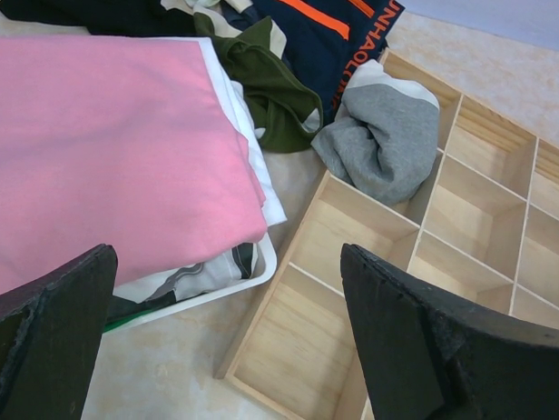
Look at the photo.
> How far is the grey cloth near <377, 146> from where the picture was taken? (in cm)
40.2 centimetres
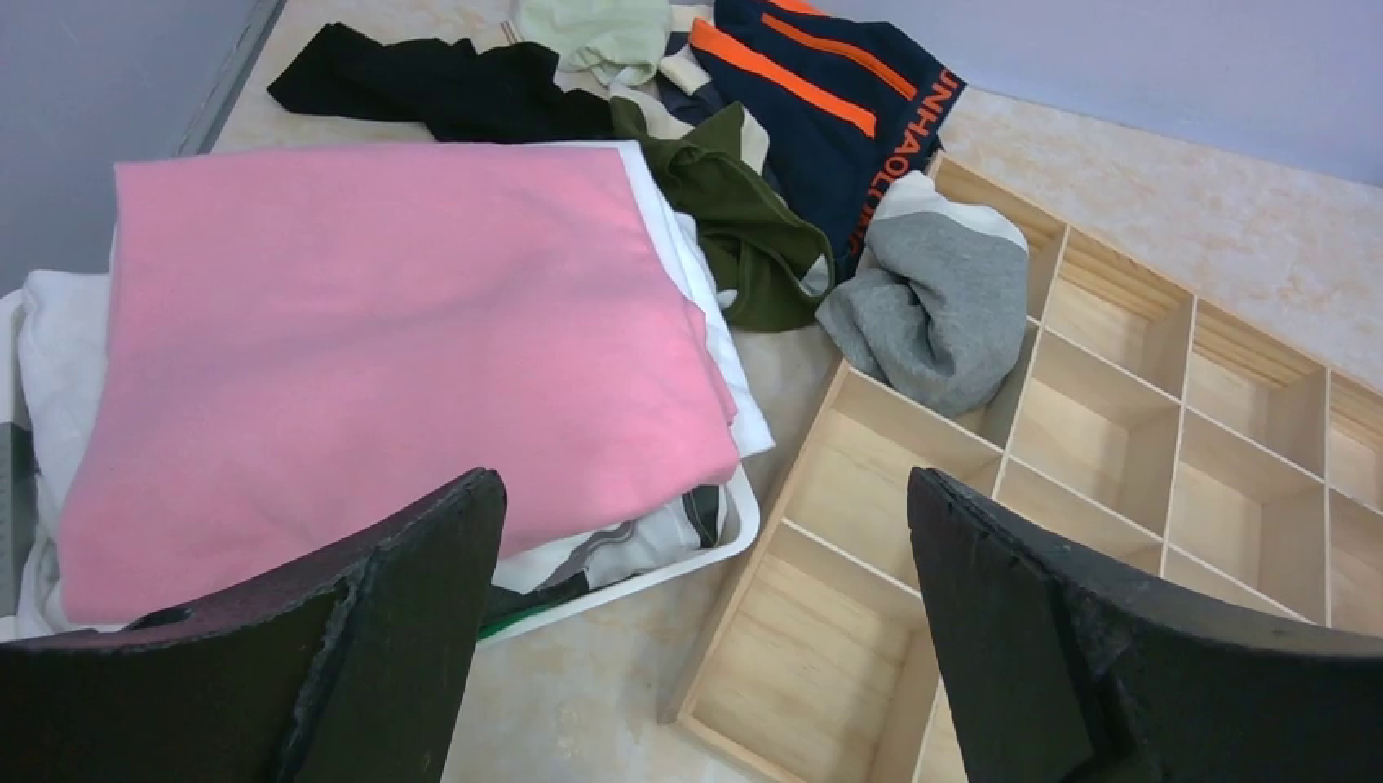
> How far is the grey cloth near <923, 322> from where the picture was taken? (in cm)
42.4 centimetres
